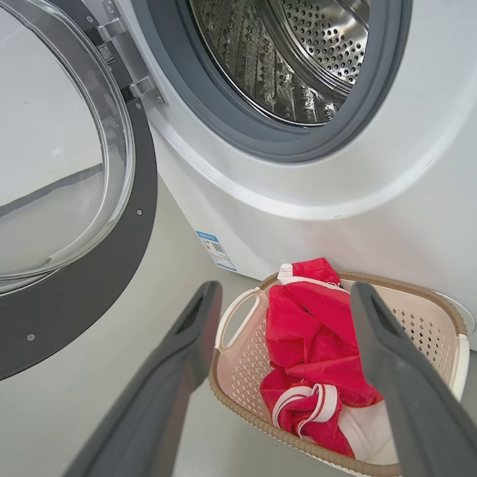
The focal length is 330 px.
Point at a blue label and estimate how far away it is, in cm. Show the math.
Pixel: (214, 251)
Opposite edges: (204, 232), (228, 270)
Apparent size = sqrt((228 - 204)^2 + (270 - 232)^2) = 45 px
Real size ≈ 10.7 cm
Distance = focal length * real size / apparent size = 330 * 10.7 / 45 = 78.5 cm
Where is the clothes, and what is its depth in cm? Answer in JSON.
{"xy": [309, 331], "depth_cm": 44.3}
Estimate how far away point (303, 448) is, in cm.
34.8
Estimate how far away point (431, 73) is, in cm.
27.4
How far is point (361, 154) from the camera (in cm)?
37.1
